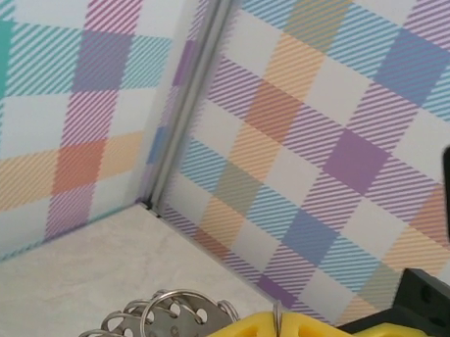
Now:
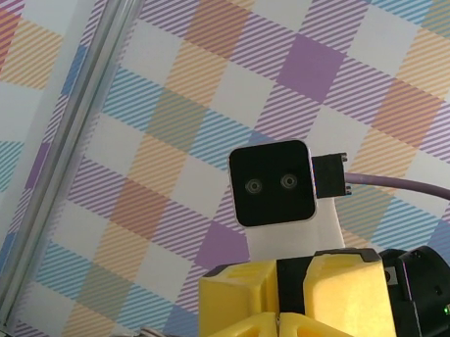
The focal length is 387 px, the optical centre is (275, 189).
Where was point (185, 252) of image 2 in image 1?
[314, 158]
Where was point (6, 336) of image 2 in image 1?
[158, 216]
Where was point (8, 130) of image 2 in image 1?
[159, 26]
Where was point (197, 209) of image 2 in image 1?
[330, 115]
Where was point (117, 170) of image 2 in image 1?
[253, 71]
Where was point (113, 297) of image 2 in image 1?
[244, 194]
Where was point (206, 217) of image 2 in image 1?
[339, 125]
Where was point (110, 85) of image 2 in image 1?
out of view
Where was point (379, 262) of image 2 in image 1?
moved
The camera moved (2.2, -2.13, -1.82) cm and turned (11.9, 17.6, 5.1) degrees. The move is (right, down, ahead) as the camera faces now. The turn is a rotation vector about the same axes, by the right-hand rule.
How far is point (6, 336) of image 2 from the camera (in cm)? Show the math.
Same point in image 1: (158, 216)
Lens distortion: small
Without the rotation = (158, 216) rotated by (-11.9, -17.6, -5.1) degrees = (8, 330)
Shift in y = 330 - 336 = -6 px, too small to triangulate
Estimated depth ≈ 68.8 cm
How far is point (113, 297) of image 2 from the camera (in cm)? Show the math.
Same point in image 1: (244, 194)
Lens distortion: small
Without the rotation = (244, 194) rotated by (-11.9, -17.6, -5.1) degrees = (119, 289)
Shift in y = 289 - 297 = -8 px, too small to triangulate
Estimated depth ≈ 72.1 cm
